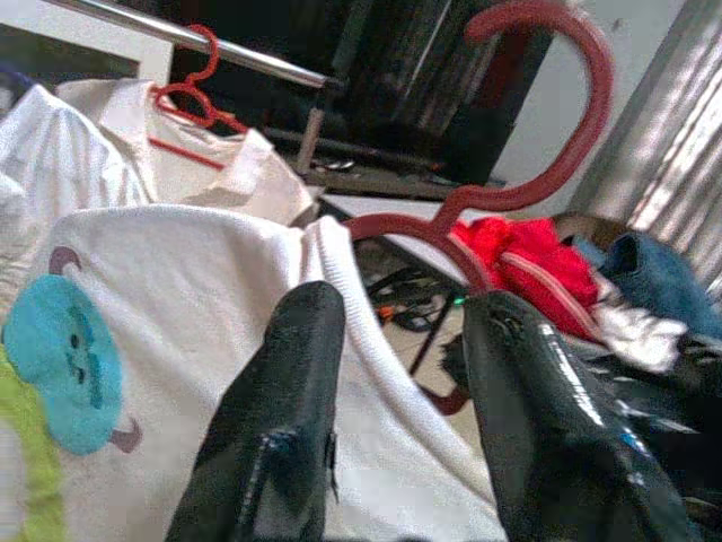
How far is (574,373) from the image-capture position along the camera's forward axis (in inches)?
2.64

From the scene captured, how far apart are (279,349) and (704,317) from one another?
0.861 m

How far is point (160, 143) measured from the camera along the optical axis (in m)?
0.607

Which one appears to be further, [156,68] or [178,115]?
[156,68]

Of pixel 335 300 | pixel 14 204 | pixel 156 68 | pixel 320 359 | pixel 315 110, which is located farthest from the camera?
pixel 156 68

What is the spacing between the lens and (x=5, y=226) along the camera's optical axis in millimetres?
418

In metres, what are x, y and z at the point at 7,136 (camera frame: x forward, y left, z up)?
(0.427, 0.336, 0.129)

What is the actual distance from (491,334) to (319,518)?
0.134 feet

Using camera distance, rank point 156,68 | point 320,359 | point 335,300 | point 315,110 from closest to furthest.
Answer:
point 320,359, point 335,300, point 315,110, point 156,68

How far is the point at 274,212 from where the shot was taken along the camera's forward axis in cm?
64.0

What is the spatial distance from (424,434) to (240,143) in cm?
52.6

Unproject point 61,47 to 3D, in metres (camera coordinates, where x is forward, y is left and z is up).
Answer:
(0.846, 0.567, 0.421)

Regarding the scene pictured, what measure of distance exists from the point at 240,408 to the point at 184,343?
0.152 metres

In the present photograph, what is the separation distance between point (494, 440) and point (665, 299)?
29.49 inches

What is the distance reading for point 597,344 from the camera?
2.121 feet

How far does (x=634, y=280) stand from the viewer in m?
0.674

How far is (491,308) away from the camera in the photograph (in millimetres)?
84

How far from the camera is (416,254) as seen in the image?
744 millimetres

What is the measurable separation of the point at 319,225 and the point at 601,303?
23.84 inches

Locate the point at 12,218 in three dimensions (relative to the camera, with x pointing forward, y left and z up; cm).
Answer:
(41.9, 32.5, 5.1)

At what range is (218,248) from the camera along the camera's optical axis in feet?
0.642

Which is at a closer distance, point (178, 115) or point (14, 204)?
point (14, 204)

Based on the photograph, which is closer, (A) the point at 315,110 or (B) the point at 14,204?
(B) the point at 14,204
